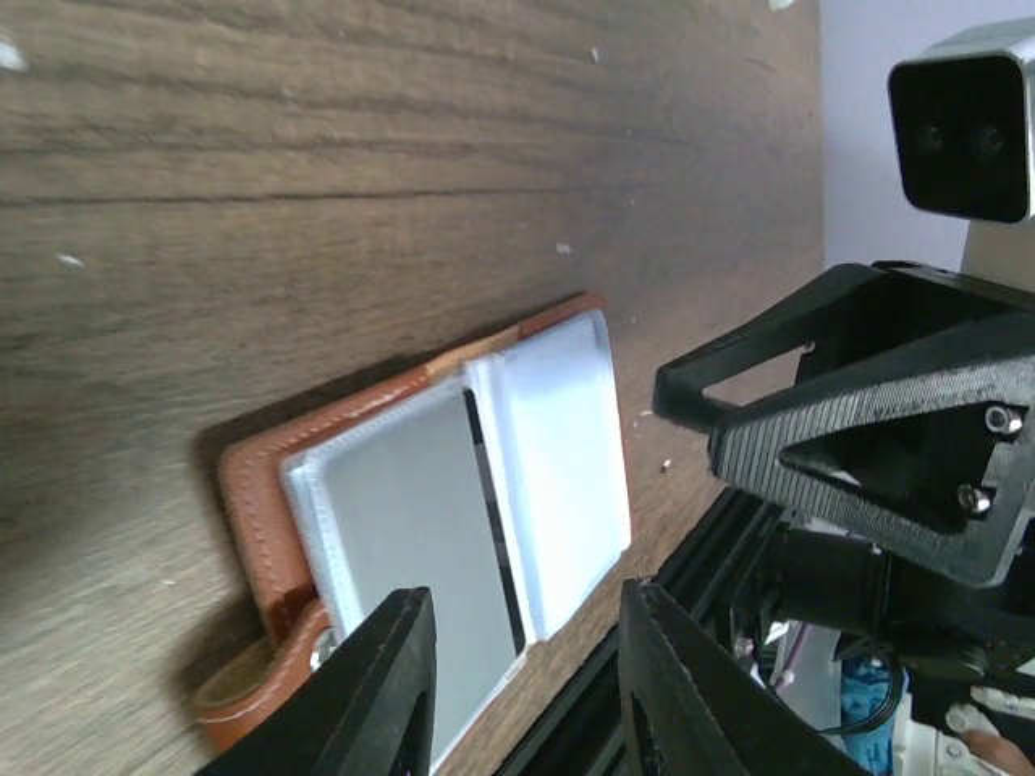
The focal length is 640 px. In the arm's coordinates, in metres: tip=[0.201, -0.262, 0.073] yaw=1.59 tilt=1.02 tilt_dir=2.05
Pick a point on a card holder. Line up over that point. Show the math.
Card holder: at (270, 670)
Where the gripper would land: (292, 559)
Gap right in the picture ≈ -0.009 m
Gap up in the picture ≈ -0.018 m
Picture right, in the arm's axes = (cos(yaw), sin(yaw)) = (cos(1.59), sin(1.59)) = (-0.019, 1.000)
Picture up, in the arm's axes = (-sin(yaw), cos(yaw)) = (-1.000, -0.019)
Move = gap right × picture right + gap up × picture up = -0.009 × (-0.019, 1.000) + (-0.018) × (-1.000, -0.019) = (0.018, -0.009) m
Goal = tip + move = (0.201, -0.262) + (0.018, -0.009) = (0.219, -0.271) m
Distance to move = √(0.018² + (-0.009)²) = 0.02012 m
Lined up to begin with (within 0.02 m)? 0.02012 ≥ 0.02, so no
